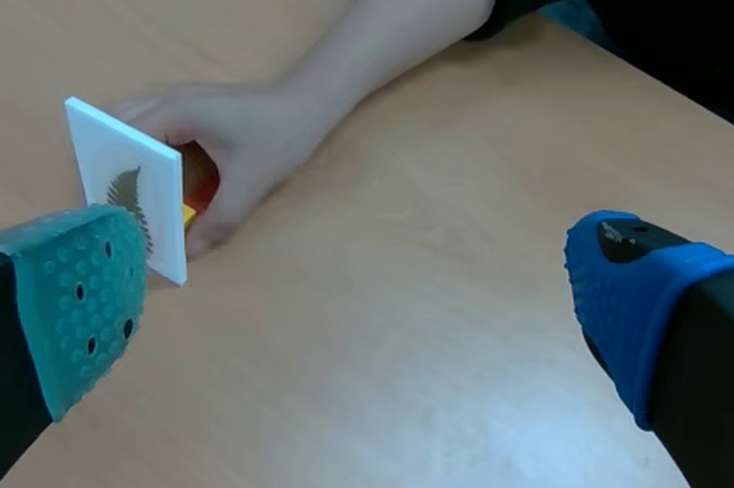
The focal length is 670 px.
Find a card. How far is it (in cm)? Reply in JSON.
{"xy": [130, 171], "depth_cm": 33.3}
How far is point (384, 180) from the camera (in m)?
0.474
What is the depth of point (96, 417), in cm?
34.1
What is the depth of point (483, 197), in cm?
48.8
